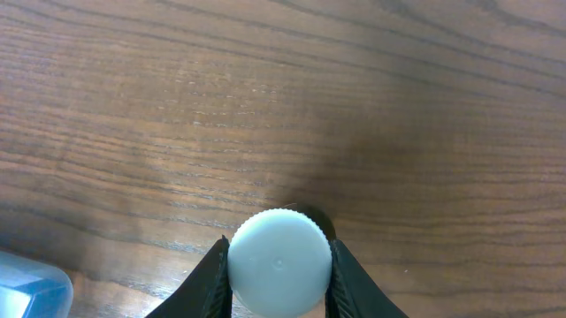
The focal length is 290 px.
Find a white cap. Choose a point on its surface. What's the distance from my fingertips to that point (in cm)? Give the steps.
Where the fingertips would meet: pixel (279, 263), depth ≈ 9.5 cm
White cap: pixel (279, 255), depth ≈ 7.4 cm
Forward = object depth − fingertip depth = 7.4 − 9.5 = -2.1 cm
Right of the fingertips ≈ 0.0 cm
Down from the fingertips ≈ -1.0 cm
Distance = √(forward² + right² + down²) = √((-2.1)² + 0.0² + (-1.0)²) = 2.3 cm
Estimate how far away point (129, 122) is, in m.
0.206
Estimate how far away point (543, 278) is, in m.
0.178
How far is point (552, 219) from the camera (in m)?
0.186
